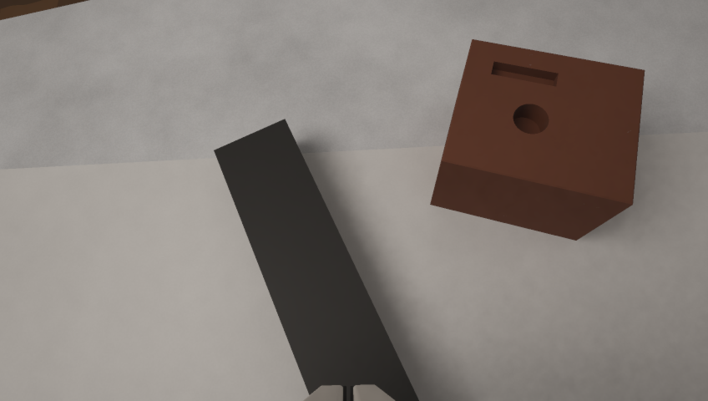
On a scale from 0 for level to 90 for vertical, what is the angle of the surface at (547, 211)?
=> Roughly 90°
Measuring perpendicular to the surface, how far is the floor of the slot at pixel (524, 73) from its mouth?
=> Roughly 0.004 m
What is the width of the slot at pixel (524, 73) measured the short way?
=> Roughly 0.006 m
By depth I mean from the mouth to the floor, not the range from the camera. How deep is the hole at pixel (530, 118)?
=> Roughly 0.009 m
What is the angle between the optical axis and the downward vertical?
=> Roughly 21°
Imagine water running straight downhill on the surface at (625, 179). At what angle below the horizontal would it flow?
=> Roughly 0°
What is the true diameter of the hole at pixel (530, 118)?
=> Roughly 0.012 m
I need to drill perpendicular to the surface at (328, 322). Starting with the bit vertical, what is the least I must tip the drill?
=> Roughly 0°
